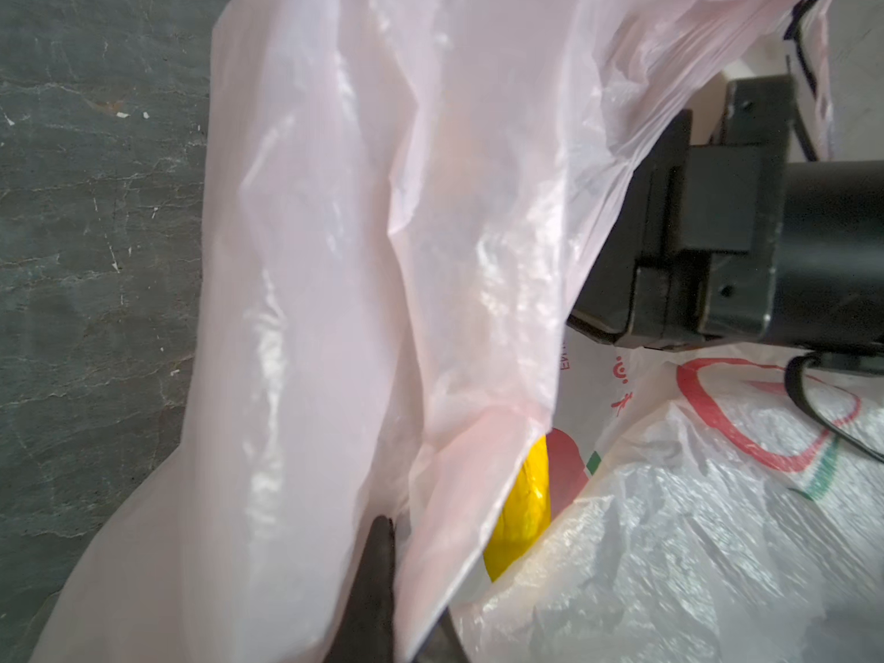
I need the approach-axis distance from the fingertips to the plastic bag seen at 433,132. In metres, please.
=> 0.006 m.
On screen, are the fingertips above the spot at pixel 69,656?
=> Yes.
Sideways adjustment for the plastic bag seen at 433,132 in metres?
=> Right: 0.007 m.
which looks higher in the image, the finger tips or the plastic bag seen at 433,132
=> The plastic bag seen at 433,132.
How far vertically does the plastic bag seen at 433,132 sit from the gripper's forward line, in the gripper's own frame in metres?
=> Up: 0.085 m.
